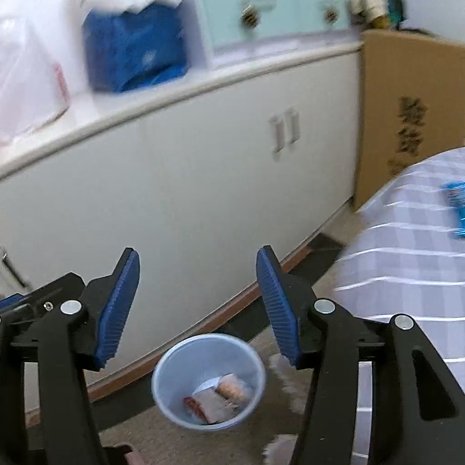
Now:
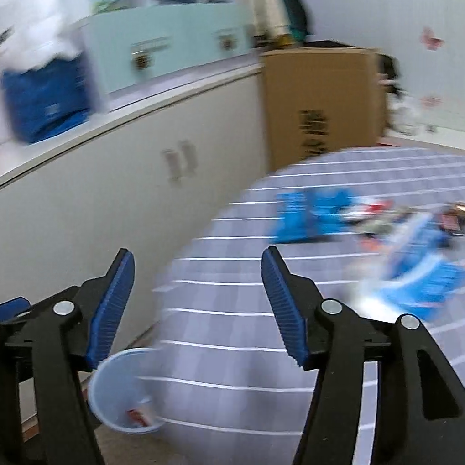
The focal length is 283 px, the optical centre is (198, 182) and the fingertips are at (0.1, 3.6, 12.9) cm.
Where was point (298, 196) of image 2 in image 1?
out of view
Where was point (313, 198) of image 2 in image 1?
out of view
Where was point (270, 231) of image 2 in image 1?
[450, 224]
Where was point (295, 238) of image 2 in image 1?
out of view
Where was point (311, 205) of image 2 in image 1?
out of view
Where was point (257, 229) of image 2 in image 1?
[434, 220]
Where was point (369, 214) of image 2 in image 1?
out of view
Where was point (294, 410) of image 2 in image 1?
out of view
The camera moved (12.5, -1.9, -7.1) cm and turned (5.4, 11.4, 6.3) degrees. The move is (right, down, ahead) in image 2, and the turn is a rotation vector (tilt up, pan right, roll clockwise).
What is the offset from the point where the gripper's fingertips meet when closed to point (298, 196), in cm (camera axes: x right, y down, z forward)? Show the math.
Same point in image 1: out of view, so can't triangulate
Estimated depth ≈ 30.1 cm
Right of the camera ≈ 11.2 cm
Down from the camera ≈ 1.7 cm
Offset = (right, down, depth) - fingertips = (11.2, 1.7, 30.1) - (0.1, 3.6, 12.9) = (11.1, -1.9, 17.2) cm
If I closed now, would that point be between the fingertips? no
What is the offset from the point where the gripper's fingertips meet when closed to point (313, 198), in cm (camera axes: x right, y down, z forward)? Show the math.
Same point in image 1: out of view, so can't triangulate
Estimated depth ≈ 28.8 cm
Right of the camera ≈ 12.5 cm
Down from the camera ≈ 1.8 cm
Offset = (right, down, depth) - fingertips = (12.5, 1.8, 28.8) - (0.1, 3.6, 12.9) = (12.4, -1.8, 15.9) cm
If I closed now, would that point be between the fingertips? no
